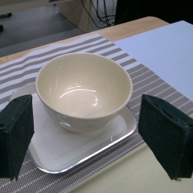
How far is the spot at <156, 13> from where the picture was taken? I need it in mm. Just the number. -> 1295
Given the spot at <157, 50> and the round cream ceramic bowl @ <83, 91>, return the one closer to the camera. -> round cream ceramic bowl @ <83, 91>
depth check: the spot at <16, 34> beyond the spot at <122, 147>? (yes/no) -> Yes.
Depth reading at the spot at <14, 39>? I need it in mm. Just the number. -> 1442
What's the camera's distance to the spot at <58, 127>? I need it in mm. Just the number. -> 243
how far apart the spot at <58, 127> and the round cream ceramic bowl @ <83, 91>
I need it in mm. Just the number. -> 71
